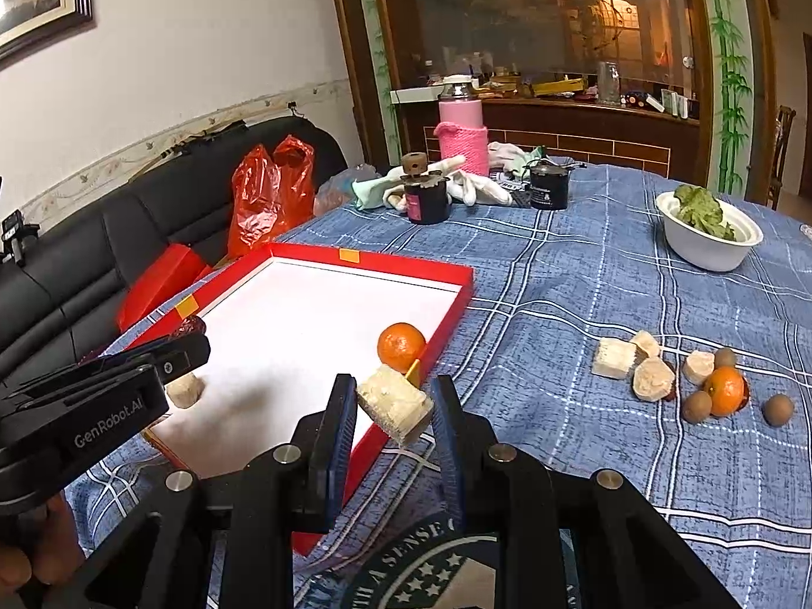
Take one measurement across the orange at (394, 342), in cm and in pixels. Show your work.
Physical span ≈ 3.0 cm
Edges: (381, 335), (420, 357)
Apparent span = √((420 - 381)² + (357 - 335)²) = 45 px
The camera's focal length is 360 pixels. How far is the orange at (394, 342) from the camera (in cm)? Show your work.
Depth = focal length · physical span / apparent span = 360 · 3.0 / 45 = 24.0 cm
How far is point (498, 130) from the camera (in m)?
1.176
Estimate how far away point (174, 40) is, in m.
1.008
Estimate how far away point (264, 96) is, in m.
1.426
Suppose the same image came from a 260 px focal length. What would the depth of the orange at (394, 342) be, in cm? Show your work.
Depth = focal length · physical span / apparent span = 260 · 3.0 / 45 = 17.3 cm
